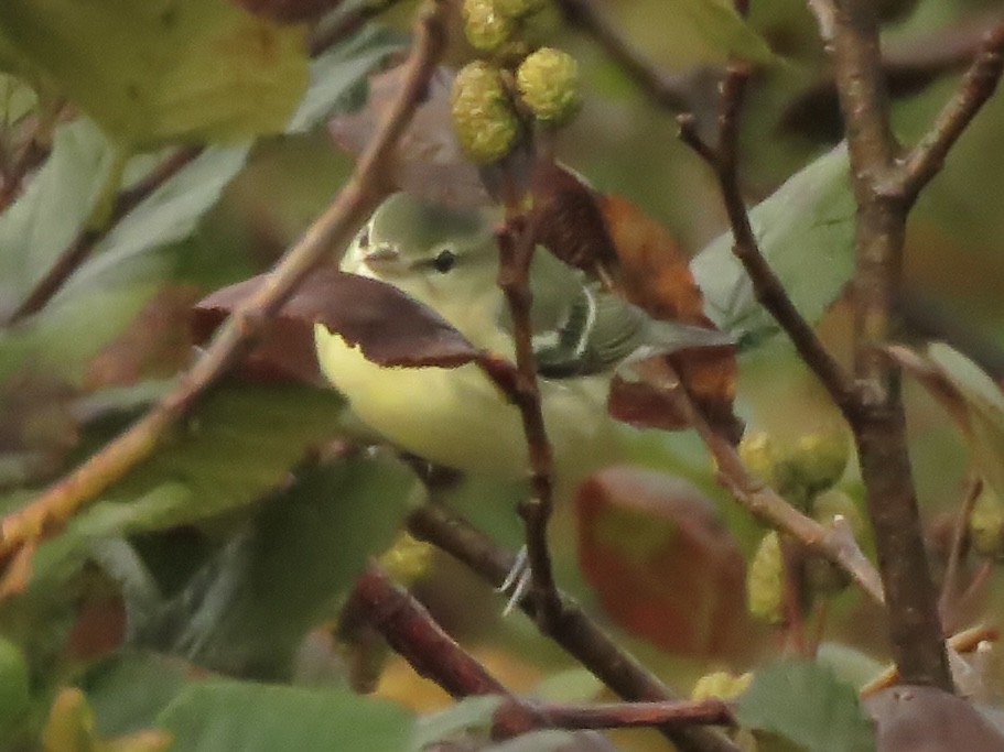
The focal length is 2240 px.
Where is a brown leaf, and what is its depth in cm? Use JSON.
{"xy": [345, 316], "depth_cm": 44.6}
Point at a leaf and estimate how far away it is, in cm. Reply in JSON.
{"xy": [203, 468], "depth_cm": 44.2}
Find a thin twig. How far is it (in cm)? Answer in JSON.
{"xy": [531, 409], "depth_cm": 50.5}
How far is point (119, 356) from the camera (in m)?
0.478
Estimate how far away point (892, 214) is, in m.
0.558
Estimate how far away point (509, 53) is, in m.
0.469
